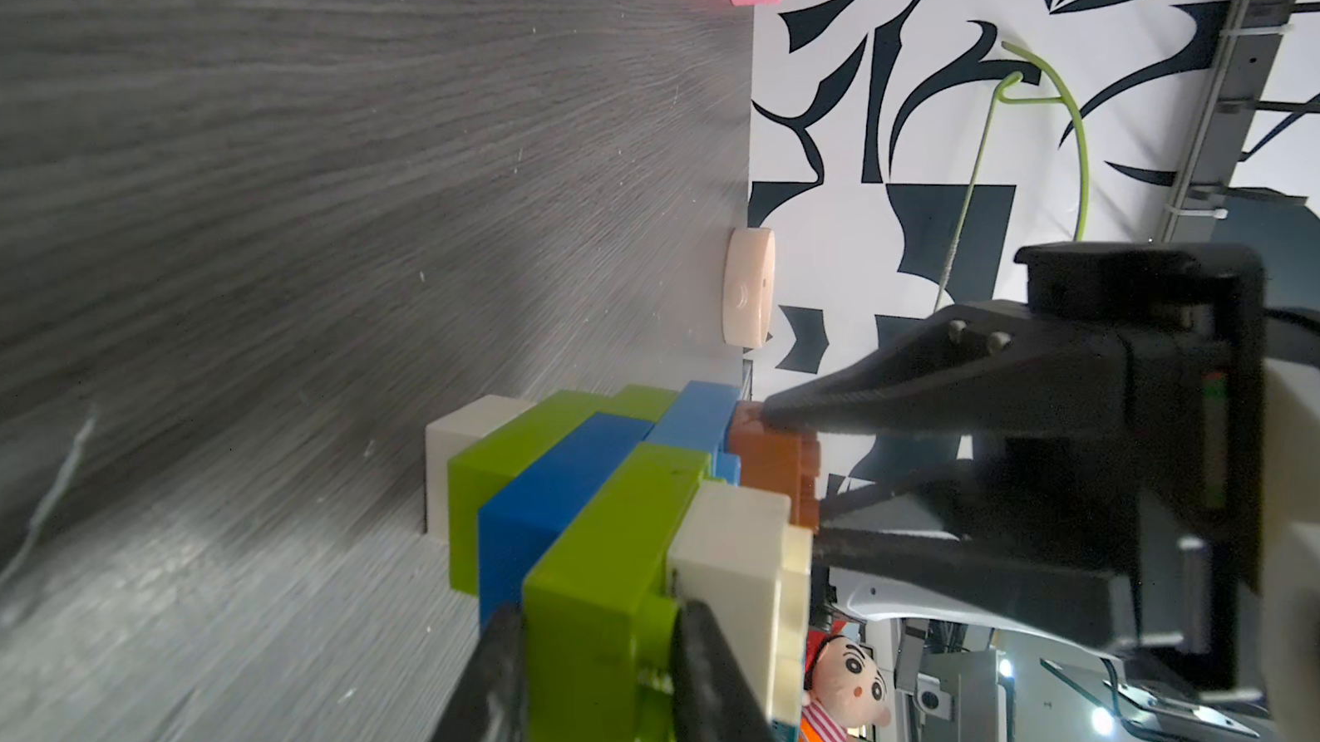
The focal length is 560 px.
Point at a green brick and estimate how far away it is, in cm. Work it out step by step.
Location: (601, 607)
Edges: (524, 604), (672, 626)
Span in pixels = sqrt((672 - 524)**2 + (626 - 604)**2) = 150 px
Real span ~ 2.2 cm
Distance from the camera = focal length * real span / span in pixels = 560 * 2.2 / 150 = 8.2 cm
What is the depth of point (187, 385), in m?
0.09
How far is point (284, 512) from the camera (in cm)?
11.2
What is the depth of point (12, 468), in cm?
7.3
